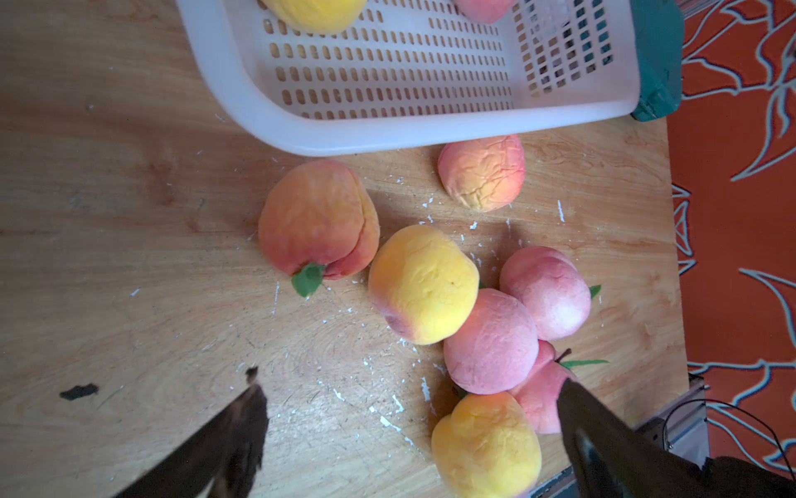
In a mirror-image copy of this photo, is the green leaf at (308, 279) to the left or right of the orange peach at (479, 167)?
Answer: right
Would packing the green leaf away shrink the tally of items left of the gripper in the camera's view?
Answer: yes
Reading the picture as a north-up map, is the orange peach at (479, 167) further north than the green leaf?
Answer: yes
